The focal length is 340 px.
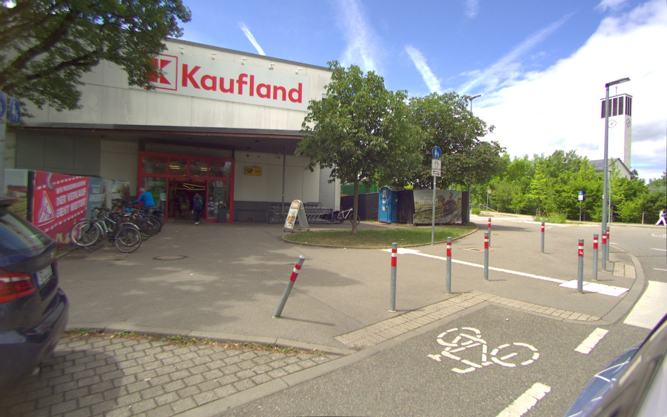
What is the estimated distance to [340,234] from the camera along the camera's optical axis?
45.4 feet

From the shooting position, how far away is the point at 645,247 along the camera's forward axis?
12665mm

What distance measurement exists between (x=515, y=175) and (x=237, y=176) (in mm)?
46915

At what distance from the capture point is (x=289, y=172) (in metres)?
23.1

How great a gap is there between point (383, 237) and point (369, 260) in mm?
4438

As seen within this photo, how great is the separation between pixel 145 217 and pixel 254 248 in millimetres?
4198

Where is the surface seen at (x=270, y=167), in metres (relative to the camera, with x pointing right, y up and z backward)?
(-3.86, 2.34, -22.64)

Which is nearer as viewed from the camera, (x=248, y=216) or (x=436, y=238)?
(x=436, y=238)

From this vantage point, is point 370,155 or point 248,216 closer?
point 370,155

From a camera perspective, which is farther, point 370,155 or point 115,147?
point 115,147

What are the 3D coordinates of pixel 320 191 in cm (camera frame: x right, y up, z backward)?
(-61, 87, -2390)

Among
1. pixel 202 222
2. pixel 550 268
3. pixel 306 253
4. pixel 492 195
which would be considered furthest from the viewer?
pixel 492 195

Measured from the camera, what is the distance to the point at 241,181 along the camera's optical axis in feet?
72.2

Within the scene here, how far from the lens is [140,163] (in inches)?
718

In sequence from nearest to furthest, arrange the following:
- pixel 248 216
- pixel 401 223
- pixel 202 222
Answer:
1. pixel 202 222
2. pixel 401 223
3. pixel 248 216

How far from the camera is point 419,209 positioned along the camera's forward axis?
62.8 feet

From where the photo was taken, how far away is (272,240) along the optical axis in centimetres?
1215

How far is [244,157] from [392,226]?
408 inches

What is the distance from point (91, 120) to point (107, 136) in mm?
1574

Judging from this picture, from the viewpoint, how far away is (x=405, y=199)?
20033 mm

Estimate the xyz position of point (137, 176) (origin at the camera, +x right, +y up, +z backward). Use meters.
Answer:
(-10.07, 1.43, -18.15)

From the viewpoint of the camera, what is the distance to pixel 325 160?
43.9ft

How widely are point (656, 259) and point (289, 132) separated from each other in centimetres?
1428
